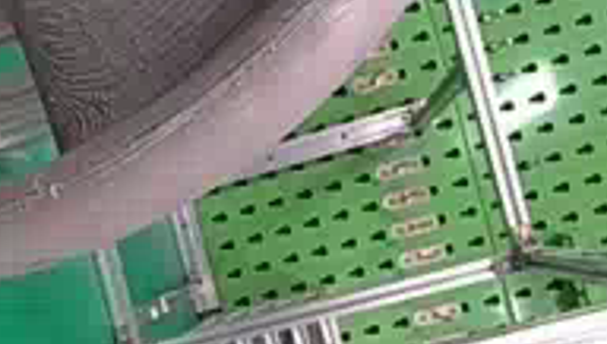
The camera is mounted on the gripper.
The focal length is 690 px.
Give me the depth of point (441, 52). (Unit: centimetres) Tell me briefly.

In camera coordinates, point (441, 52) has a depth of 118.2 cm.

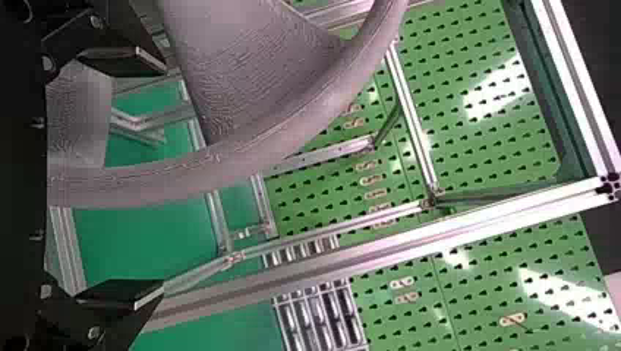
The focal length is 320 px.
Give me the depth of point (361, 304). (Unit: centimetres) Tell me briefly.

In camera coordinates, point (361, 304) has a depth of 102.0 cm.

